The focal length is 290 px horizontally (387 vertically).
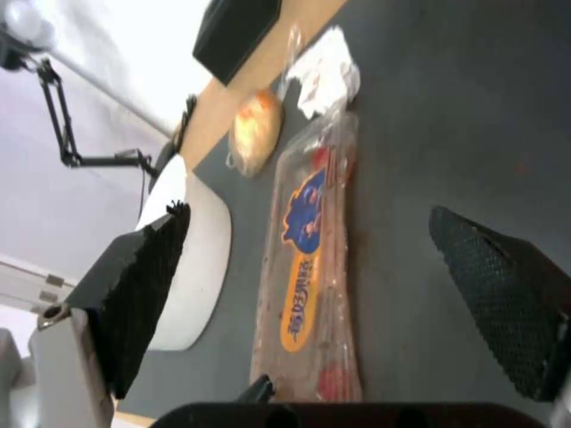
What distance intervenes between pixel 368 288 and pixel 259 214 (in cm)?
19.8

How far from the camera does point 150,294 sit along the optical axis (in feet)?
0.300

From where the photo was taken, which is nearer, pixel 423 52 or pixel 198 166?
pixel 423 52

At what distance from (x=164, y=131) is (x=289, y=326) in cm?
98.5

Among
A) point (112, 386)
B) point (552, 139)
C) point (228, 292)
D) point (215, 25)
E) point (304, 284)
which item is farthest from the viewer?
point (215, 25)

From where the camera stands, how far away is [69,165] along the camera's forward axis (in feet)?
2.824

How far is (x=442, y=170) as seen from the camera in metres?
0.215

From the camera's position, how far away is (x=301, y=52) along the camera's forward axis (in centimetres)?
45.3

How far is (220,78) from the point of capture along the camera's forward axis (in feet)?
2.267

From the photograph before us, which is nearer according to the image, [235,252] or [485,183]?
[485,183]

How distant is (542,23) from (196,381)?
448 millimetres

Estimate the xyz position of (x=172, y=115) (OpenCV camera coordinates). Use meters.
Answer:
(-0.394, -0.261, 1.002)

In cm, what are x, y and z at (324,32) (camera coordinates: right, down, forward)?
(5.5, -19.7, 41.4)

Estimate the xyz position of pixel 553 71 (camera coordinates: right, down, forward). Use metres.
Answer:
(0.167, -0.068, 0.180)

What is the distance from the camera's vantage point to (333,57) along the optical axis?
336mm

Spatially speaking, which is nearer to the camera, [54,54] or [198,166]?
[198,166]

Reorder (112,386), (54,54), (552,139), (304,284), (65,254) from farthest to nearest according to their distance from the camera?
(65,254) > (54,54) > (304,284) > (552,139) > (112,386)

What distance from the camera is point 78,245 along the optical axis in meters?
1.076

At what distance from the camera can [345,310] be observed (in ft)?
0.683

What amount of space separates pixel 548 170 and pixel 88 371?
0.738 feet

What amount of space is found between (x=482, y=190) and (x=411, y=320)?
0.080 metres

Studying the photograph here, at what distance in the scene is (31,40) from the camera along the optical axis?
2.056 ft

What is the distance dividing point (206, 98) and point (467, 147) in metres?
0.730
